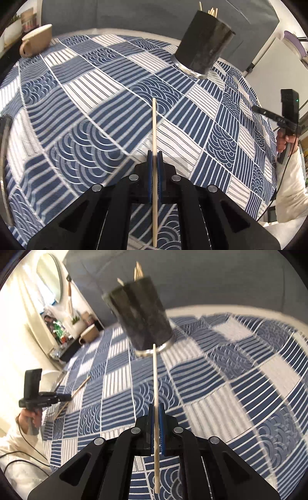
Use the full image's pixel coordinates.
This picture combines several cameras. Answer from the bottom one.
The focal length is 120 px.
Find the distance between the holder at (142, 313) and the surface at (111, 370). 16.3cm
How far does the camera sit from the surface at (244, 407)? 11.9cm
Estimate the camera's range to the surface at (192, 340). 23.8cm
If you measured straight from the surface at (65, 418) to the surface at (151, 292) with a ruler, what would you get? 36.6cm
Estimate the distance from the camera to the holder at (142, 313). 19.7cm
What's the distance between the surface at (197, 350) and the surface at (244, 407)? 13.6cm
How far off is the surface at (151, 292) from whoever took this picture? 18.2cm
